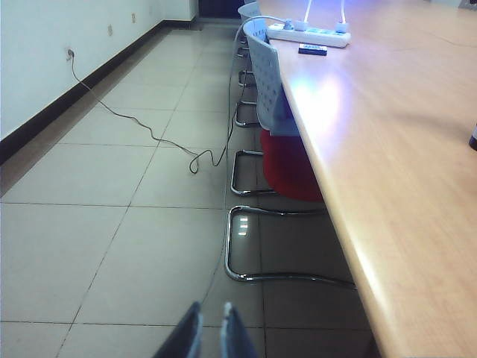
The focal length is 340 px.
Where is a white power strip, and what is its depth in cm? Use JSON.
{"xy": [317, 36], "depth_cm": 110.9}
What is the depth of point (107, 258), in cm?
134.0
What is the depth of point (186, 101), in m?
2.818
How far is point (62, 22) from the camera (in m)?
2.449
